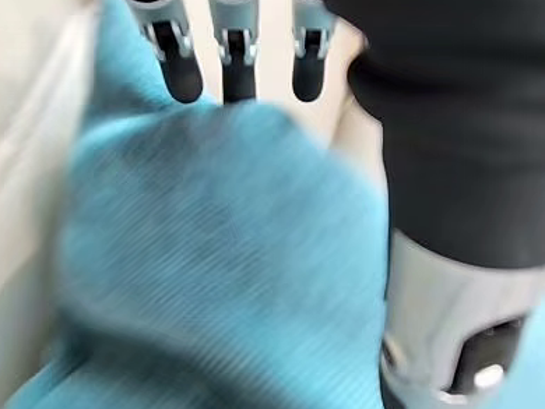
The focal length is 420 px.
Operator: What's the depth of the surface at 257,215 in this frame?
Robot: 13.6 cm
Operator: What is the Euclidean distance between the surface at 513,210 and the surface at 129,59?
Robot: 14.2 cm
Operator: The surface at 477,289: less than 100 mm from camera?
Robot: yes
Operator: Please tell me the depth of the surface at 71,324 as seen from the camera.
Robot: 13.4 cm
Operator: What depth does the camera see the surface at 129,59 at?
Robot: 15.4 cm
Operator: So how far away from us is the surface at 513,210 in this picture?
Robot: 5.2 cm
